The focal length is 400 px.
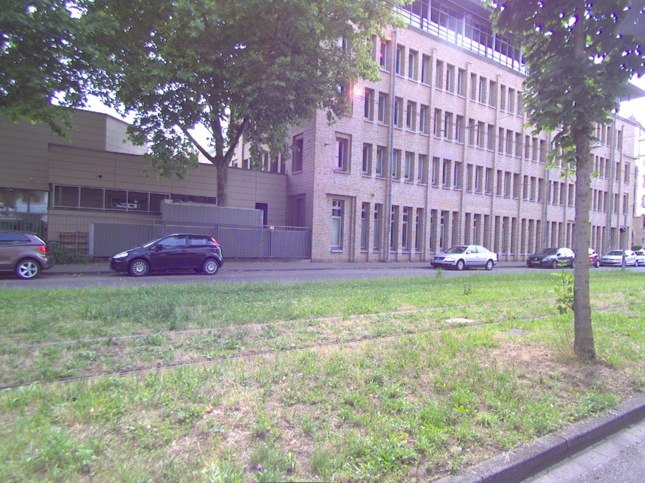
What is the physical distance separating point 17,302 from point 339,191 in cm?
1828

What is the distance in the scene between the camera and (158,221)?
18.0 m

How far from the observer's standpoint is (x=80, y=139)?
2239cm

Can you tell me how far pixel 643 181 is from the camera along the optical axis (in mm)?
75212

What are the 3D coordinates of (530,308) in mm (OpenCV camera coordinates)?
(4455, 1380, 8776)

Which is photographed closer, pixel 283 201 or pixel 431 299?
pixel 431 299

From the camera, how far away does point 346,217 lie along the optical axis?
79.6 ft

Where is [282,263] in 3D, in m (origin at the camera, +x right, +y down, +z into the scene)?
(-1.95, 1.05, 19.16)

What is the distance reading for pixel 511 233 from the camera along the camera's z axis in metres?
34.4

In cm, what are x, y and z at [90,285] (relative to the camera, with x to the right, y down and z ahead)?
(-550, 100, 914)

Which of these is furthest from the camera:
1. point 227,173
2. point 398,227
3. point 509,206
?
point 509,206

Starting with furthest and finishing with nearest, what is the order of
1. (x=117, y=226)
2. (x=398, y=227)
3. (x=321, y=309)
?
(x=398, y=227) > (x=117, y=226) > (x=321, y=309)

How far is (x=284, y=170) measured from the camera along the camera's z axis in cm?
2494

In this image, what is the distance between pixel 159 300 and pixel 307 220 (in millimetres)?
15609

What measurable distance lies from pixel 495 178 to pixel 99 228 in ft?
95.5

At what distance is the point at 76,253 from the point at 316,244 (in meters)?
12.0

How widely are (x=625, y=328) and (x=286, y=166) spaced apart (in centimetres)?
2038

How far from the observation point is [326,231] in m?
23.4

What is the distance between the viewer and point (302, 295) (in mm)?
8521

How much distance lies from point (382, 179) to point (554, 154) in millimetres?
20946

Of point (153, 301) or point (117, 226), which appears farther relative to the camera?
point (117, 226)

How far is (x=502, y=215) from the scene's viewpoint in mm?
33878

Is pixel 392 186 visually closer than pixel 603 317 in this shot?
No
